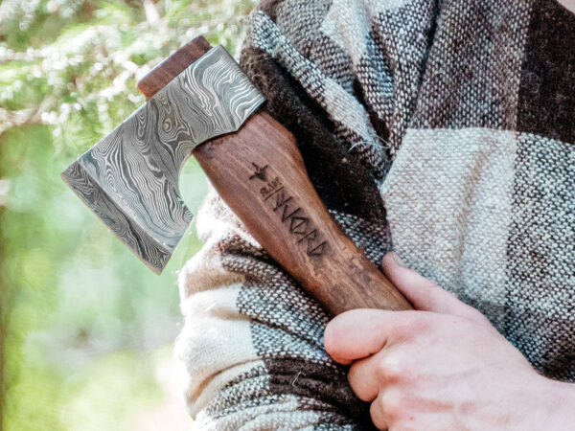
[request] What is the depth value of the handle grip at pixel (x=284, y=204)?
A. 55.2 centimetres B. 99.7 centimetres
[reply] A. 55.2 centimetres
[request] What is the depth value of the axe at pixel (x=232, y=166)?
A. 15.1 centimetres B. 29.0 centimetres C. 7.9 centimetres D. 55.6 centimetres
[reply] D. 55.6 centimetres
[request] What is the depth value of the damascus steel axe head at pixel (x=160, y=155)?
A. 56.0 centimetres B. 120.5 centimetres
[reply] A. 56.0 centimetres
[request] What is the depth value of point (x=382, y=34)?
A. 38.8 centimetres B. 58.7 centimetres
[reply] B. 58.7 centimetres
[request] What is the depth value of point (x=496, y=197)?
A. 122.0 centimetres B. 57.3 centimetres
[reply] B. 57.3 centimetres
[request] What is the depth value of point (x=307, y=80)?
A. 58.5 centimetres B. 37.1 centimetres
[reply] A. 58.5 centimetres
